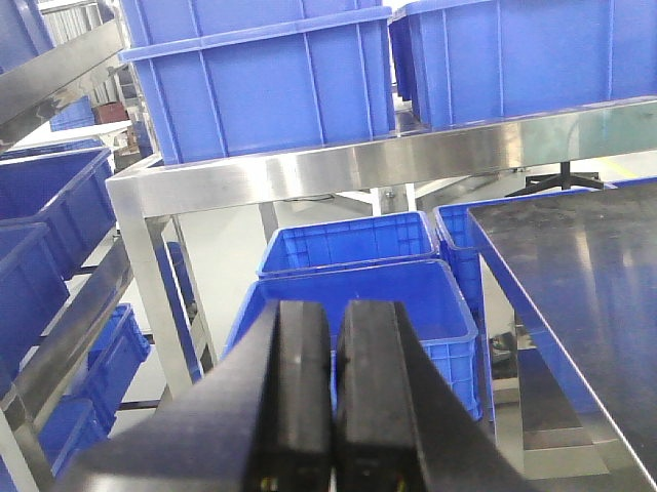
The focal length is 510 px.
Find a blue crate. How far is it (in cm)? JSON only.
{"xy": [259, 89], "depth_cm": 65.3}
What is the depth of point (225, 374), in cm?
8.5
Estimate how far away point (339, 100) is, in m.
0.652
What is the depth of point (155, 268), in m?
0.686
